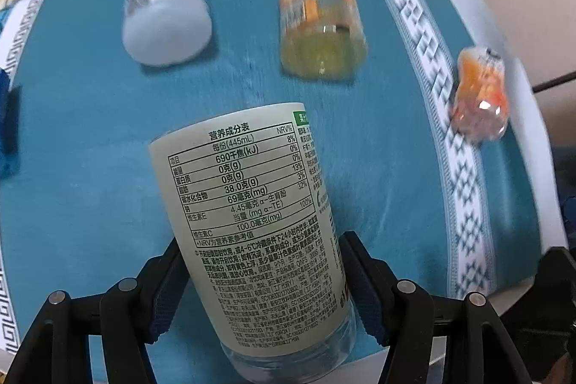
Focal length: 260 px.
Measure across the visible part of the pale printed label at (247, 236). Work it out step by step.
Physical span ≈ 4.7 cm
Edge pixels: (182, 254), (331, 213)
Span in pixels = sqrt((331 - 182)^2 + (254 - 213)^2) = 155 px
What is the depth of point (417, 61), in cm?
21.6
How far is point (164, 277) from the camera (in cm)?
7.4
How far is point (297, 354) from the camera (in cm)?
7.1
